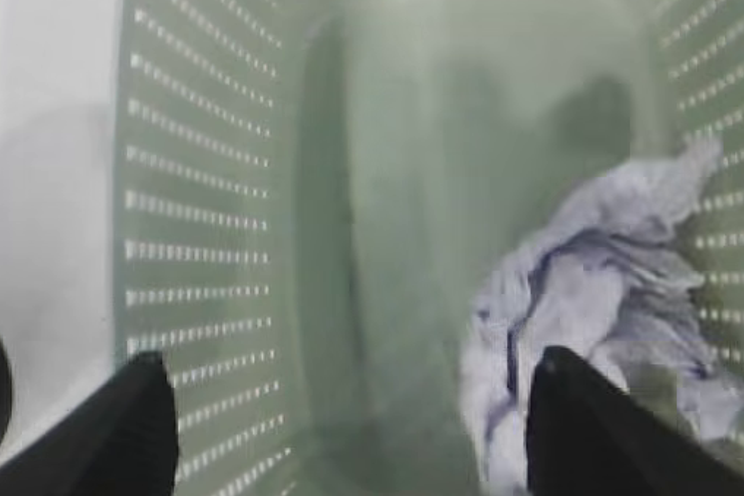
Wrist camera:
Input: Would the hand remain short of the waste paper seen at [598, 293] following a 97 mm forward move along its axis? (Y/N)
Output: N
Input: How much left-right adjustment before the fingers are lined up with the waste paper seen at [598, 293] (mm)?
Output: 73 mm right, more or less.
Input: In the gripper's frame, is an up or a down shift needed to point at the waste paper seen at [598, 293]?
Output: Shift down.
